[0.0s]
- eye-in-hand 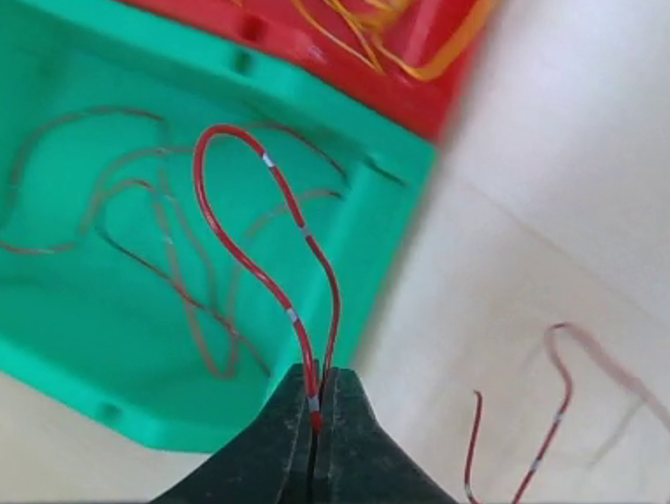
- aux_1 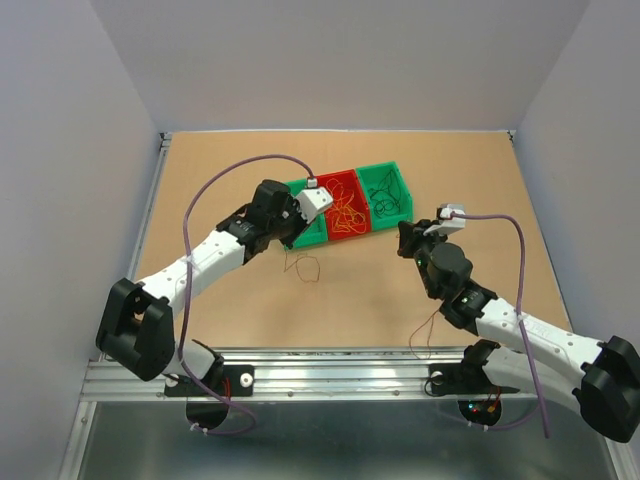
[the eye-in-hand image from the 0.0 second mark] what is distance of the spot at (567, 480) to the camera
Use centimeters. ~25.2 centimetres
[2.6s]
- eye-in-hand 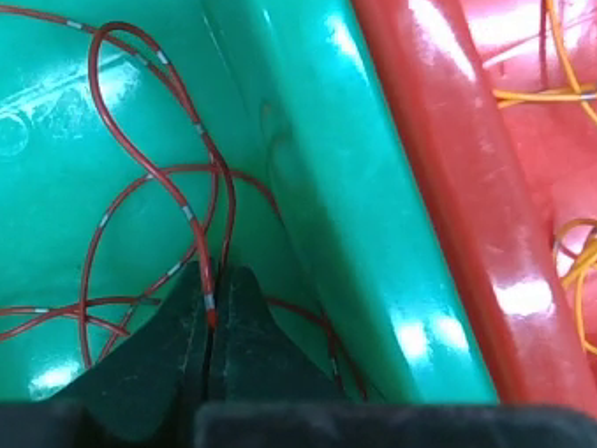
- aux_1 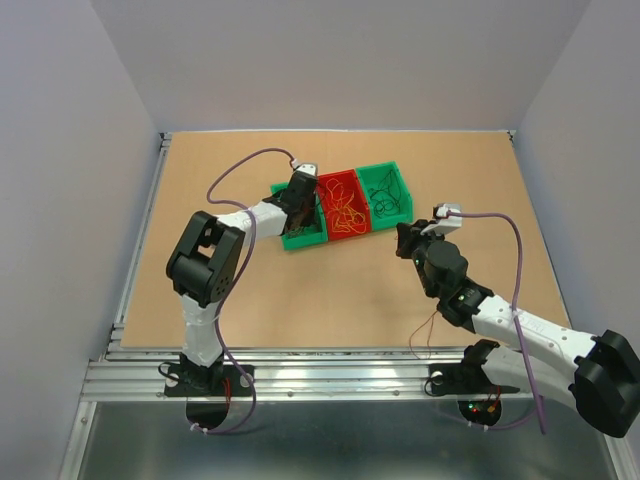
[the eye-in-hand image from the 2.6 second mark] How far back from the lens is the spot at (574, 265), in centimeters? ~15.4 centimetres
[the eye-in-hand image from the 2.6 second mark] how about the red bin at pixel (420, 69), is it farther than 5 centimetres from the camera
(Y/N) Y
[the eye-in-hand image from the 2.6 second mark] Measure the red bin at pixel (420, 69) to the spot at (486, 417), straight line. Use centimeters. ~4.7 centimetres
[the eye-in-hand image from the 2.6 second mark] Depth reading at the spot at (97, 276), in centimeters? ~14.9 centimetres
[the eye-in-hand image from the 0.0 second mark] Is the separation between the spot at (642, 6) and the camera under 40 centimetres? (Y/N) Y
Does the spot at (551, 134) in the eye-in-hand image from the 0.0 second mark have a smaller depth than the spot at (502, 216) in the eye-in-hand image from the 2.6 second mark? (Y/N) N
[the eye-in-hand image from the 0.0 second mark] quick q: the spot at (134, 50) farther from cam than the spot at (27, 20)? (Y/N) N
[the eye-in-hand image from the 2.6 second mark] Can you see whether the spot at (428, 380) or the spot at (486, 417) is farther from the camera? the spot at (428, 380)
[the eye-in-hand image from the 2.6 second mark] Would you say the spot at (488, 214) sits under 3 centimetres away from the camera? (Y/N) N
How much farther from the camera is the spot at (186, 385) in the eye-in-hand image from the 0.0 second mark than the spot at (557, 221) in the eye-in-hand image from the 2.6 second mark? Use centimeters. 8.3 centimetres
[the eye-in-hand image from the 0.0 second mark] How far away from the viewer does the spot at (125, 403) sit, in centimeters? ~20.7 centimetres
